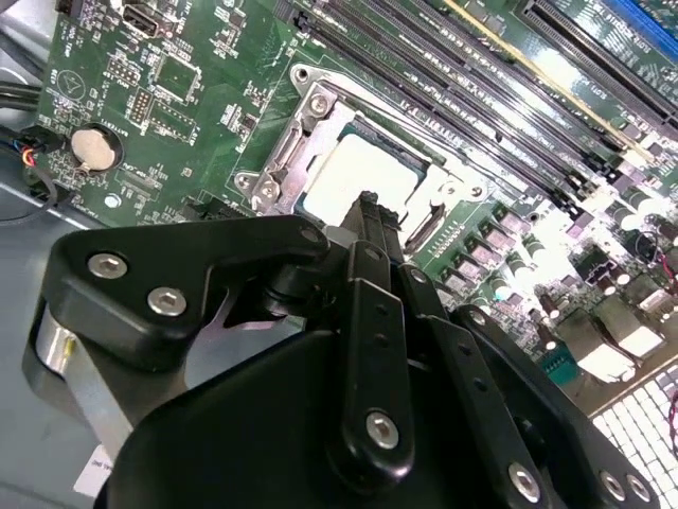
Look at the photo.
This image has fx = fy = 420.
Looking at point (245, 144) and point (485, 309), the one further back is point (485, 309).
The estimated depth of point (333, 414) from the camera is sixty-six millimetres.
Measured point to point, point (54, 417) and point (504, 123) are two hundred five millimetres apart.
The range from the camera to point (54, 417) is one hundred forty-three millimetres.
